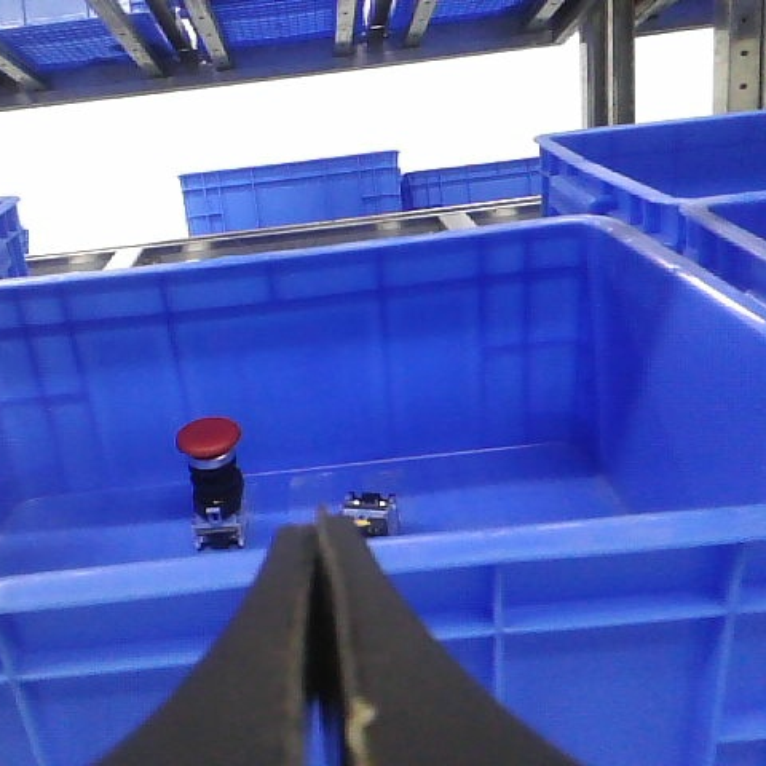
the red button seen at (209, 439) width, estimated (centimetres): 3.9
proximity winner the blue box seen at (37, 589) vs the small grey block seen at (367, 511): blue box
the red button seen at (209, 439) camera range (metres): 0.462
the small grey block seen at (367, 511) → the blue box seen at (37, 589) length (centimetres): 26.0
